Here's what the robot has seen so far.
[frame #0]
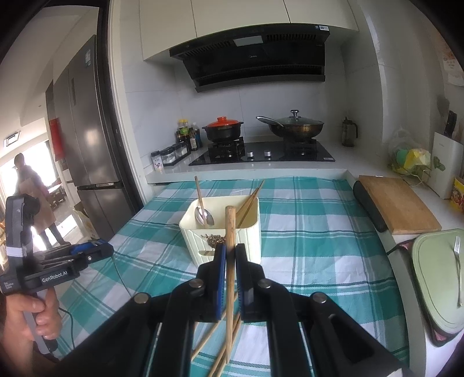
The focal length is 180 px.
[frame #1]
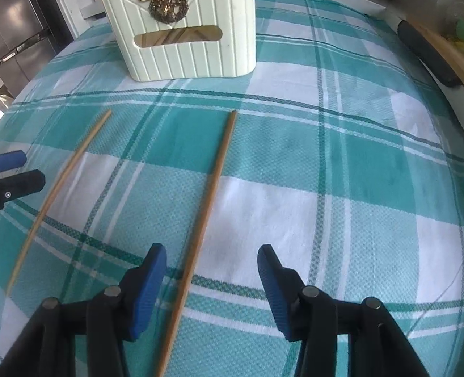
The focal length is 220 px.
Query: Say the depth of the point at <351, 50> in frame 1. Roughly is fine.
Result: 27 cm
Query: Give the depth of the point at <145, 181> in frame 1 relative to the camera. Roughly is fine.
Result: 17 cm
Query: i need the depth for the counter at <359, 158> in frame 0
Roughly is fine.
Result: 72 cm
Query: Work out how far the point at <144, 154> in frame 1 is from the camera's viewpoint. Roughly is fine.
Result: 18 cm
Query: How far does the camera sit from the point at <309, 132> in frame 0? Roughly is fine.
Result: 78 cm
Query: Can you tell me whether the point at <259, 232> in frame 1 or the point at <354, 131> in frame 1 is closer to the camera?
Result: The point at <259, 232> in frame 1
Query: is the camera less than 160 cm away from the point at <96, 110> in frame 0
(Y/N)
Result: Y
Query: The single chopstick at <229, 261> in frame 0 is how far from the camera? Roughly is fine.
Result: 12 cm
